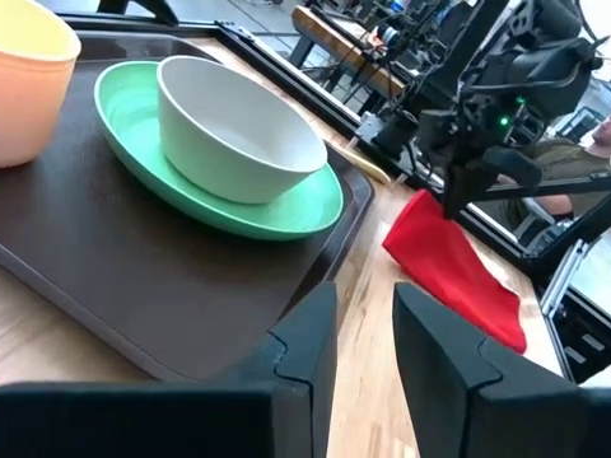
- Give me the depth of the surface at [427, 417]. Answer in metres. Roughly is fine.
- I'd estimate 0.08 metres.
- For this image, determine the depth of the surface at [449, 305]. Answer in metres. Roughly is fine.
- Approximately 0.50 metres.
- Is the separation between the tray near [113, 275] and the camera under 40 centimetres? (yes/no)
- yes
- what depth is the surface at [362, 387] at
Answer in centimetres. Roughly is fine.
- The surface at [362, 387] sits about 32 centimetres away.
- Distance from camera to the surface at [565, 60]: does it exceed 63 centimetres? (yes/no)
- no
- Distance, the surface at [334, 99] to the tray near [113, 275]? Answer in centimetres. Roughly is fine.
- Close to 66 centimetres.
